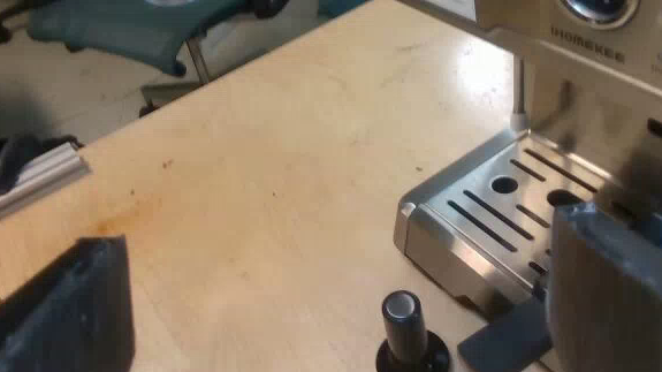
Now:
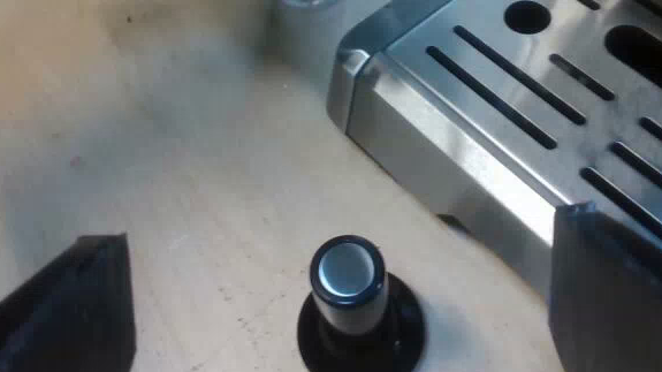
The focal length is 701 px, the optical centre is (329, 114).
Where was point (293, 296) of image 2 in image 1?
[372, 347]
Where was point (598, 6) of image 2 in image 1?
[544, 179]
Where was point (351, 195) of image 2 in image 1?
hidden
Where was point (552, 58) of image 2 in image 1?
[517, 206]
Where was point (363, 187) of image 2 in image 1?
[415, 288]
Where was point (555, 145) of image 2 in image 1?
[517, 251]
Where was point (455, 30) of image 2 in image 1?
[464, 192]
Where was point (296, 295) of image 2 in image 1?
[374, 346]
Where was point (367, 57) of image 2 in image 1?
[415, 206]
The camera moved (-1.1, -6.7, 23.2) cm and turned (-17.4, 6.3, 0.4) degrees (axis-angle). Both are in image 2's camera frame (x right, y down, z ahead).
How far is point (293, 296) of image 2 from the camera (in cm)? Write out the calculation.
Same point in image 1: (372, 347)
Lens distortion: small
Without the rotation = (372, 347) rotated by (17.4, -6.3, -0.4) degrees = (295, 126)
Shift in y = 126 − 296 = -170 px
Pixels from centre = 126 − 114 = 12 px
Depth = (focal length × move down − pixels from centre × move ahead) / shift = (701 × (-6.7) − 12 × 23.2) / (-170) = (-4696.7 − 278.4) / (-170) = -4975.1 / (-170) = 29.3 cm
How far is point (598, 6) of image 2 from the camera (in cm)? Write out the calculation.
Same point in image 1: (544, 179)
Lens distortion: small
Without the rotation = (544, 179) rotated by (17.4, -6.3, -0.4) degrees = (464, -37)
Shift in x = 464 − 598 = -134 px
Pixels from centre = 464 − 329 = 135 px
Depth = (focal length × move right − pixels from centre × move ahead) / shift = (701 × (-1.1) − 135 × 23.2) / (-134) = (-771.1 − 3132) / (-134) = -3903.1 / (-134) = 29.1 cm
